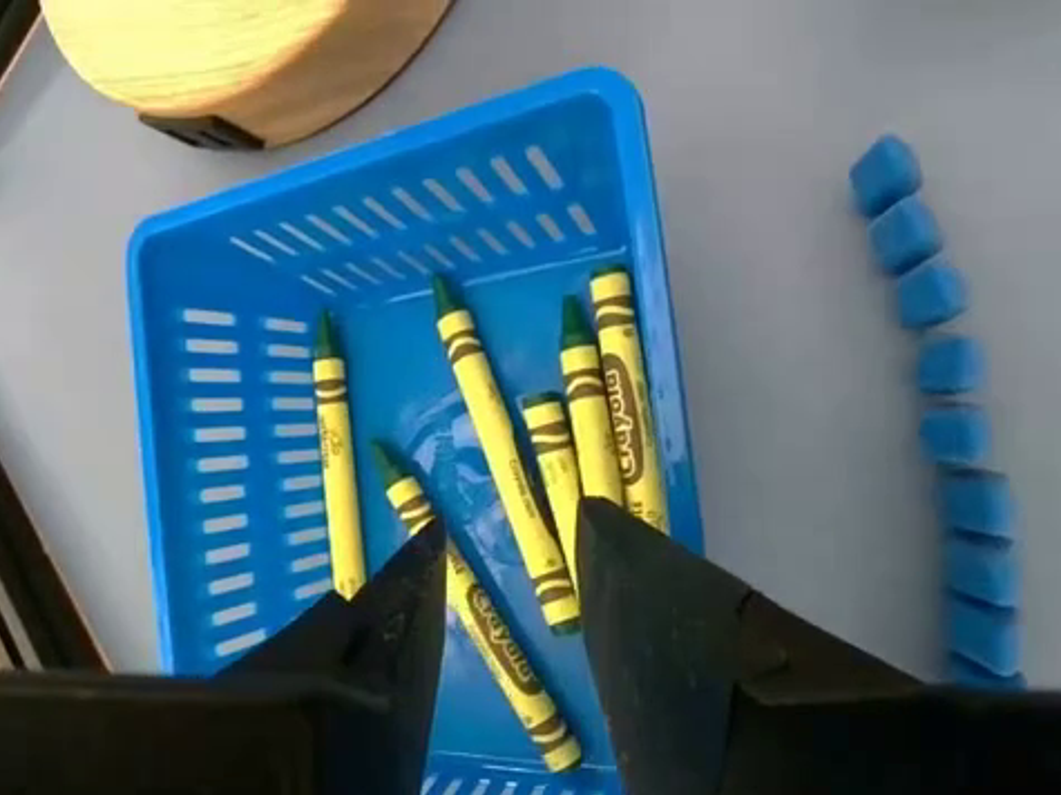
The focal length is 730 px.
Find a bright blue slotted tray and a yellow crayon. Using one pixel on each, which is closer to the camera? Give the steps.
Bright blue slotted tray: at (501, 199), depth ≈ 14.7 cm
Yellow crayon: at (541, 554), depth ≈ 16.8 cm
Depths: 14.7 < 16.8
Closer: bright blue slotted tray
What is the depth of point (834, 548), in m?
0.149
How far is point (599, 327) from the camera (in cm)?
16.2
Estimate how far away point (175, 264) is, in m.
0.164
